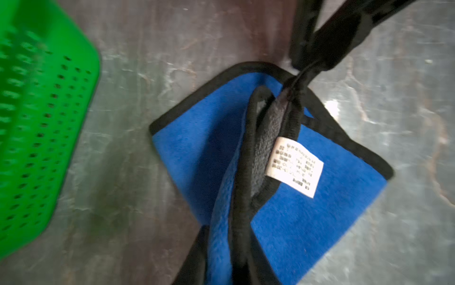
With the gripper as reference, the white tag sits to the right.
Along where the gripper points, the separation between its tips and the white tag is 2.6 centimetres.
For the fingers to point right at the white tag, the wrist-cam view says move up.
